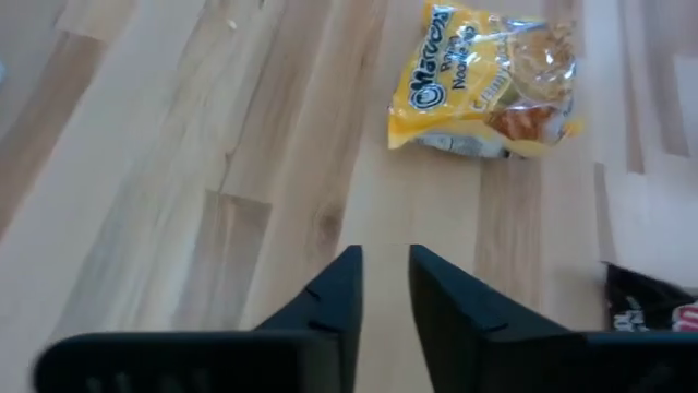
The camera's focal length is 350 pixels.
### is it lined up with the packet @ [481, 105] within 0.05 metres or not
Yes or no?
No

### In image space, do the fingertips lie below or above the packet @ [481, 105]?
Below

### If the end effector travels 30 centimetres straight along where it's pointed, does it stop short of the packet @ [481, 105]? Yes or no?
No

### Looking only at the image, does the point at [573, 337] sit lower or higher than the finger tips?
Lower

